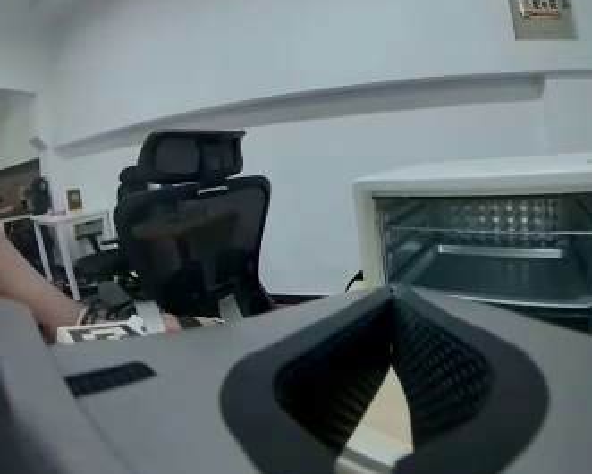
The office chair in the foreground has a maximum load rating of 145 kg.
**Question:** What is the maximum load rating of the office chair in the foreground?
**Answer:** The maximum load rating of the office chair is 145 kg.

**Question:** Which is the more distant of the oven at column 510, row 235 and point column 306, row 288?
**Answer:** Point column 306, row 288.

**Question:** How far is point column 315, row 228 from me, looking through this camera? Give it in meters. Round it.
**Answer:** 1.9 metres.

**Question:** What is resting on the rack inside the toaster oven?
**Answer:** A metal tray.

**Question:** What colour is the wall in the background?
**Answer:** The wall in the background is white.

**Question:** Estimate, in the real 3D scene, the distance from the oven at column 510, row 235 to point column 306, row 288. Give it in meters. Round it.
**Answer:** 1.7 metres.

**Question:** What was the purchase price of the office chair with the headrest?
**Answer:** The photo does not show the purchase price of the office chair.

